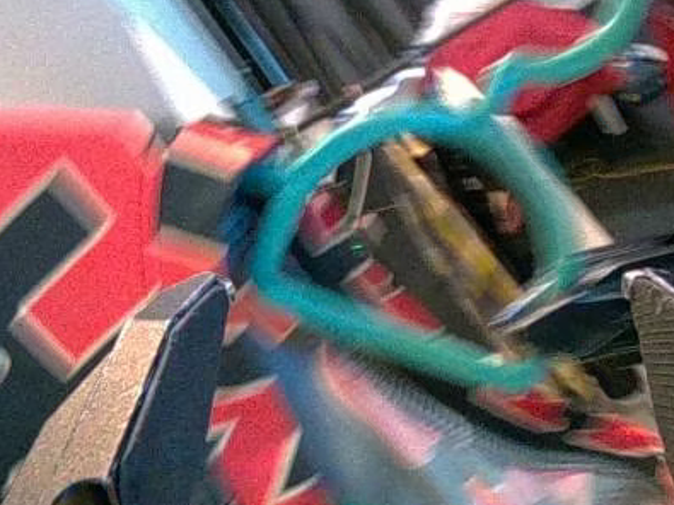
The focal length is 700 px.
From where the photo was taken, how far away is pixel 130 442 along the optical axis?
0.242 feet

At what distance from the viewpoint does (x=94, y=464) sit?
7.1 centimetres

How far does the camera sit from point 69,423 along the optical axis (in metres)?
0.078

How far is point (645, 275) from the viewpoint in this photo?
102 mm

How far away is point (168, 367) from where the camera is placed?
84 mm

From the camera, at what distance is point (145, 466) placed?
3.05 inches

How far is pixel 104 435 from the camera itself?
0.074m
